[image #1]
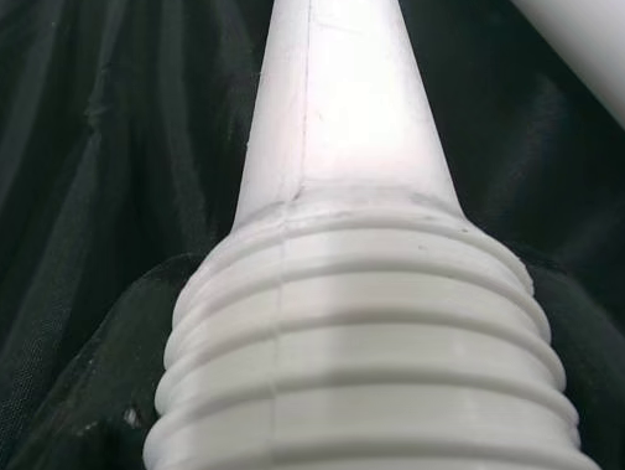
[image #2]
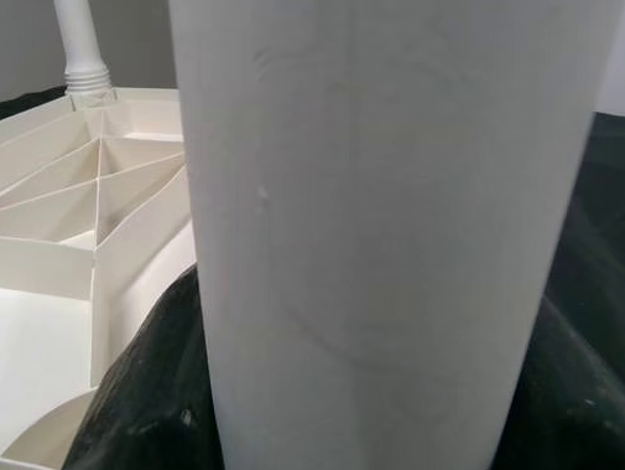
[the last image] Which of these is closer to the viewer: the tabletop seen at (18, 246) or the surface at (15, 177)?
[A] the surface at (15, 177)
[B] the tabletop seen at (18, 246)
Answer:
[B] the tabletop seen at (18, 246)
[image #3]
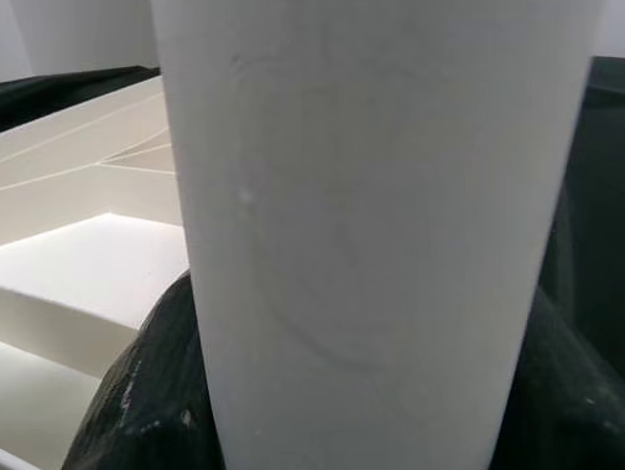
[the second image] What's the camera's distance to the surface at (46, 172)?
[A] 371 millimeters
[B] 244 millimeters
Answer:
[A] 371 millimeters
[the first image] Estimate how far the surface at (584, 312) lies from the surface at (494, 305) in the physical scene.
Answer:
17 millimeters.
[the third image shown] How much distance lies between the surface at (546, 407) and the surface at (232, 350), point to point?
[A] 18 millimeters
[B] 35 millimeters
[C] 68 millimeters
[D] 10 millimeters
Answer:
[B] 35 millimeters
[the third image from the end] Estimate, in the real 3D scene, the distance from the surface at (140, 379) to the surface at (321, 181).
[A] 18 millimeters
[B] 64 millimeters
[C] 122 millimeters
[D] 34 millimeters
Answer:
[D] 34 millimeters
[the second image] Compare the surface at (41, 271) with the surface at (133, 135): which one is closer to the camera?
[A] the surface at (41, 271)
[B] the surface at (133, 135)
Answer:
[A] the surface at (41, 271)
